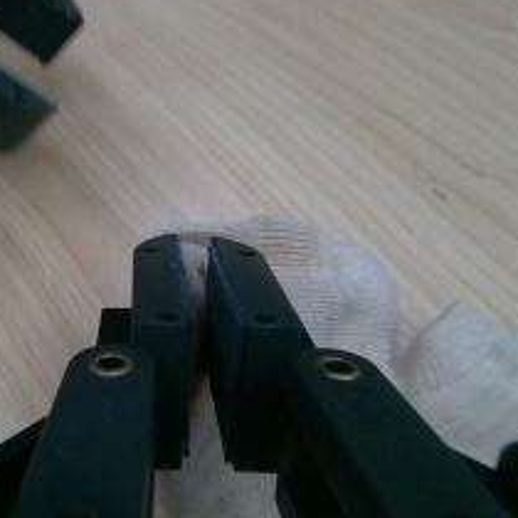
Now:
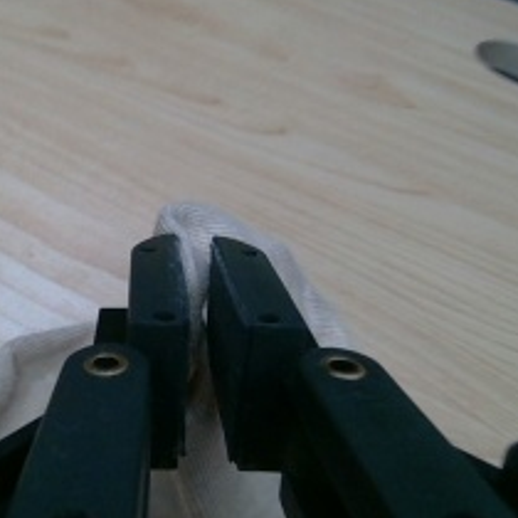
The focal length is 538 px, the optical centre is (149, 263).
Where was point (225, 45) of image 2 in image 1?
out of view
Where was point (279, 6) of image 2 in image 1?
out of view
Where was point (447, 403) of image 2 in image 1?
out of view
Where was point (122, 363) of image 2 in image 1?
on the gripper
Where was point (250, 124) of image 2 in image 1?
out of view
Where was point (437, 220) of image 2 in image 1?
out of view
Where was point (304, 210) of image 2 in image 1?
out of view
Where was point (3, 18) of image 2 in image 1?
out of view
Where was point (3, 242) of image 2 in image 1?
out of view
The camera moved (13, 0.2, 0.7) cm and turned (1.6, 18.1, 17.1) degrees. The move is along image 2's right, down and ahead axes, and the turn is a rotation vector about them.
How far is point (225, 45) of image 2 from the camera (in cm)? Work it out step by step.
Match in image 1: out of view, so can't triangulate
Estimated depth ≈ 27.6 cm
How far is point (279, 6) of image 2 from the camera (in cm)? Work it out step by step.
Match in image 1: out of view, so can't triangulate
Estimated depth ≈ 31.0 cm
